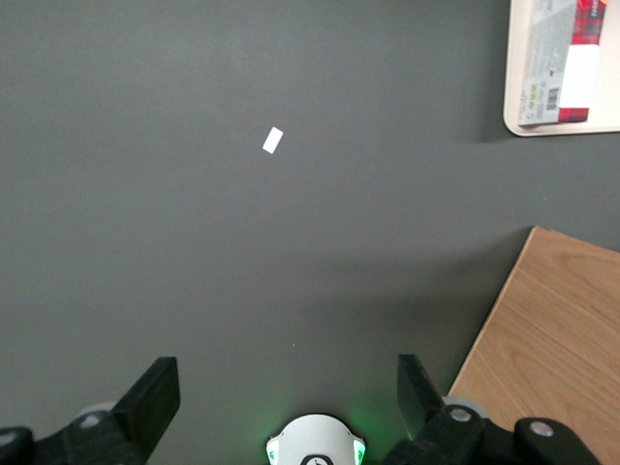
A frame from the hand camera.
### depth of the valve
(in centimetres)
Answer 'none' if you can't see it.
none

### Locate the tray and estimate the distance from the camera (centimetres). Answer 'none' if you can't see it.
(515, 96), 56.4 cm

